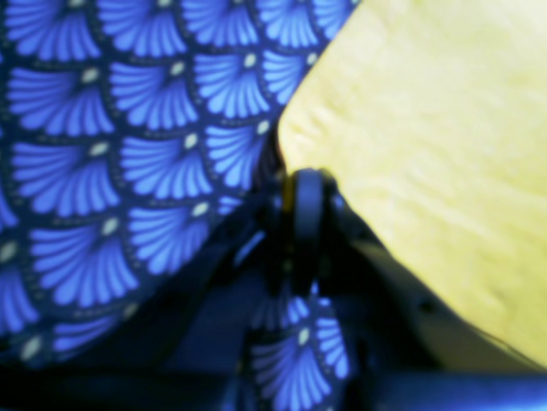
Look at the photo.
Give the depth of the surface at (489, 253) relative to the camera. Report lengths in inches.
4.9in

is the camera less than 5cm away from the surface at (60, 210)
no

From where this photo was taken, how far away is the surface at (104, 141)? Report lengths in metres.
0.104m

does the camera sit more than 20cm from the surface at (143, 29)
no

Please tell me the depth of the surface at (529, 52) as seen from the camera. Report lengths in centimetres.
14.9cm

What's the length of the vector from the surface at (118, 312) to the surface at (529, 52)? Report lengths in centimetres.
21.7cm

